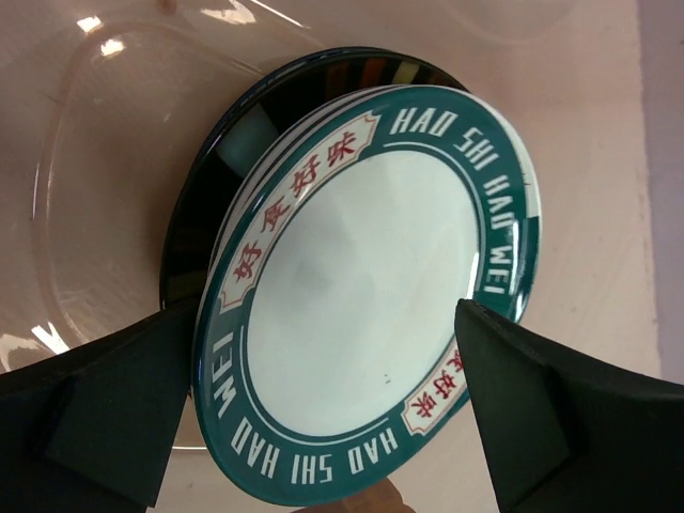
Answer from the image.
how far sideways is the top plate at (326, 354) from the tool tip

Left 0.004 m

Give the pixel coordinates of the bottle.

Not in view

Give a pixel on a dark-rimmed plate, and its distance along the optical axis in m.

(208, 192), 0.166 m

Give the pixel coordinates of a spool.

Spool not visible

